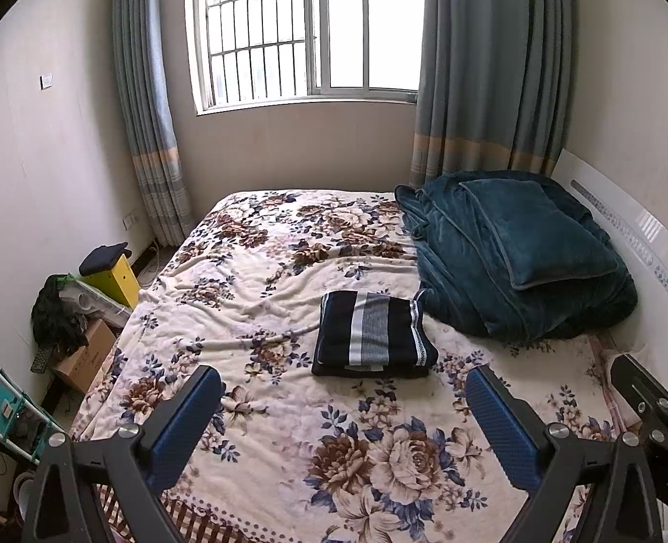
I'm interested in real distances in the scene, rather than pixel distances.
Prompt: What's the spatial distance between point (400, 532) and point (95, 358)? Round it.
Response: It's about 161 centimetres.

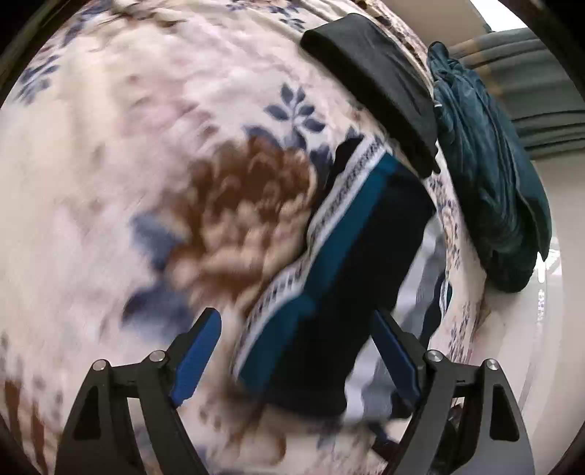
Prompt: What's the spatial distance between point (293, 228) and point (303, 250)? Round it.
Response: It's about 2 centimetres.

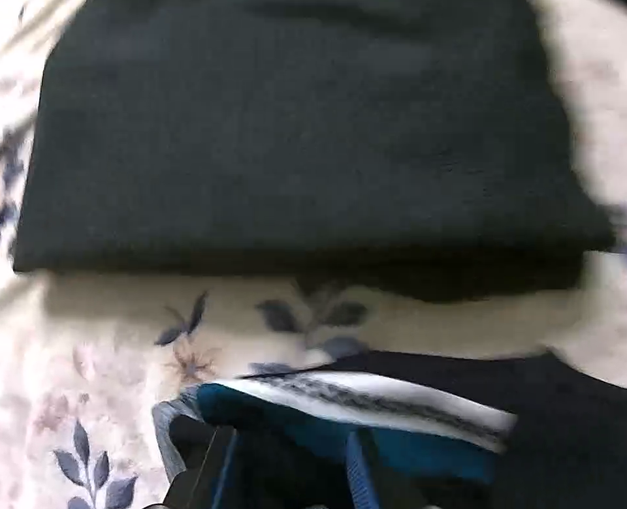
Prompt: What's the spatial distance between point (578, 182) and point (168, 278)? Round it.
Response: It's about 17 centimetres.

